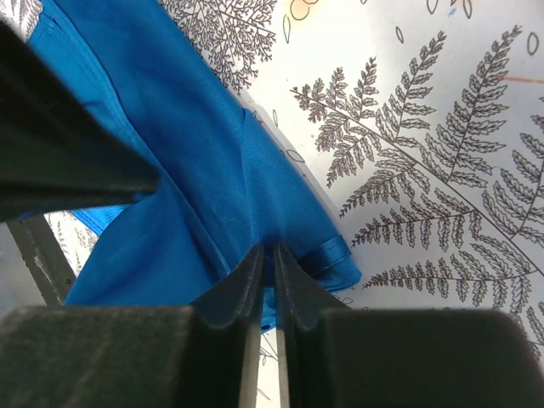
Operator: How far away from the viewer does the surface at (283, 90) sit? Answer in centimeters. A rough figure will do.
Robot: about 13 cm
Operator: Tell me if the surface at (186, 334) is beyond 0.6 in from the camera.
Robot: yep
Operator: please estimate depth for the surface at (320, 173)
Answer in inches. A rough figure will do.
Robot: about 5 in
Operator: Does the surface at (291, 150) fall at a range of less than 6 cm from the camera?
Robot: nope
